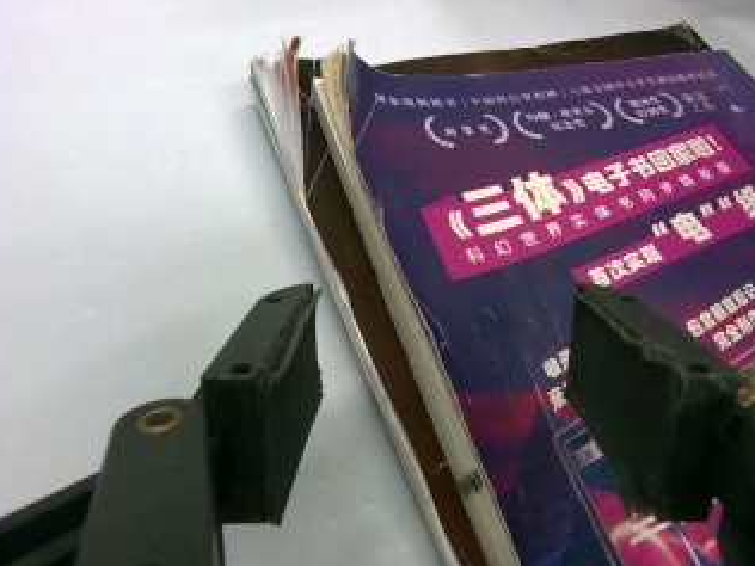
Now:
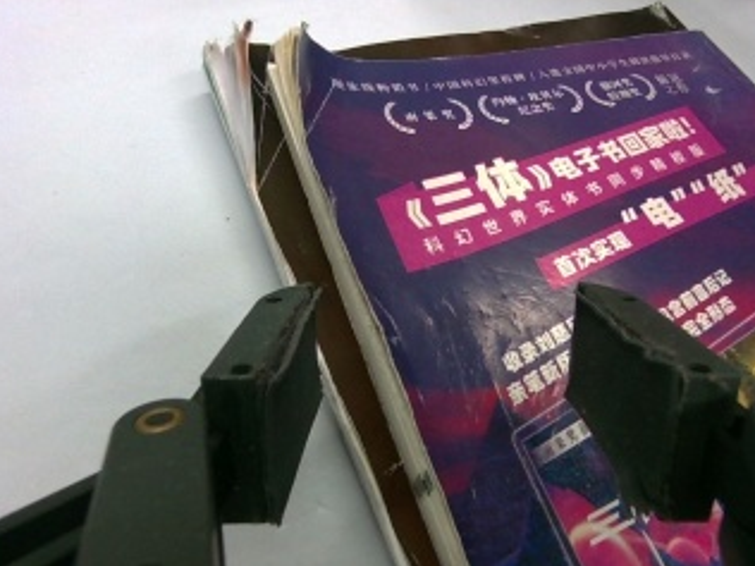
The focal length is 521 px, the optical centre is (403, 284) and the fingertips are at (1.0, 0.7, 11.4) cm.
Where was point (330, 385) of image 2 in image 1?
[379, 387]
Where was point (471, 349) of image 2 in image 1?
[512, 355]
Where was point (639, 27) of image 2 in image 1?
[665, 46]
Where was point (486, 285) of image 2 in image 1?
[525, 294]
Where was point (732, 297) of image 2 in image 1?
out of view
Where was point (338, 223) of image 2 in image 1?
[387, 232]
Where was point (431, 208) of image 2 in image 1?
[472, 220]
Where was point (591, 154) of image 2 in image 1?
[622, 169]
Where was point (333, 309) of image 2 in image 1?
[377, 314]
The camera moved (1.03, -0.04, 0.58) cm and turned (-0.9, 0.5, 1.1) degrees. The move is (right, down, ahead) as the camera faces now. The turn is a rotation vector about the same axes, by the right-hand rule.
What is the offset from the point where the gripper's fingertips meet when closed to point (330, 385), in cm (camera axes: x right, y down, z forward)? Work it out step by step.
Same point in image 1: (379, 387)
Lens distortion: small
Without the rotation = (379, 387) rotated by (0.9, -0.5, -1.1) degrees = (376, 379)
Disparity in x = 376 − 330 = 46 px
Pixels from centre = 376 − 403 = -27 px
Depth = (focal length × move right − pixels from centre × move ahead) ÷ disparity = (521 × 1.03 − (-27) × 0.58) ÷ 46 = (536.63 − (-15.66)) ÷ 46 = 552.29 ÷ 46 = 12.0 cm
Right of the camera = (x − centre x) × depth ÷ focal length = (330 − 403) × 12.0 ÷ 521 = -1.7 cm
Down from the camera = (y − centre y) × depth ÷ focal length = (385 − 284) × 12.0 ÷ 521 = 2.3 cm
From the fingertips = (right, down, depth) − fingertips = (-1.7, 2.3, 12.0) − (1.0, 0.7, 11.4) = (-2.7, 1.6, 0.6) cm
Would the fingertips close on that exact spot? maybe
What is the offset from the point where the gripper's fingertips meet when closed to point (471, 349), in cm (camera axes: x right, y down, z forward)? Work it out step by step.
Same point in image 1: (512, 355)
Lens distortion: small
Without the rotation = (512, 355) rotated by (0.9, -0.5, -1.1) degrees = (508, 345)
Disparity in x = 508 − 471 = 37 px
Pixels from centre = 508 − 403 = 105 px
Depth = (focal length × move right − pixels from centre × move ahead) ÷ disparity = (521 × 1.03 − 105 × 0.58) ÷ 37 = (536.63 − 60.9) ÷ 37 = 475.73 ÷ 37 = 12.9 cm
Right of the camera = (x − centre x) × depth ÷ focal length = (471 − 403) × 12.9 ÷ 521 = 1.7 cm
Down from the camera = (y − centre y) × depth ÷ focal length = (349 − 284) × 12.9 ÷ 521 = 1.6 cm
From the fingertips = (right, down, depth) − fingertips = (1.7, 1.6, 12.9) − (1.0, 0.7, 11.4) = (0.7, 0.9, 1.5) cm
Would the fingertips close on that exact spot? maybe
